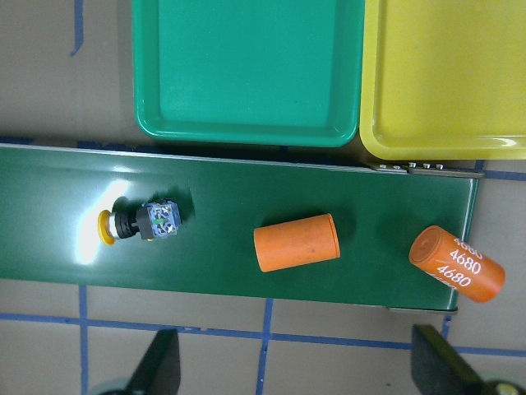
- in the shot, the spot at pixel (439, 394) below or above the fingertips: below
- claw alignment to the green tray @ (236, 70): left 45 millimeters and up 171 millimeters
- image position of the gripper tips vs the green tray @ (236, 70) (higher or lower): lower
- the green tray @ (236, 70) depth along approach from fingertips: 298 millimeters
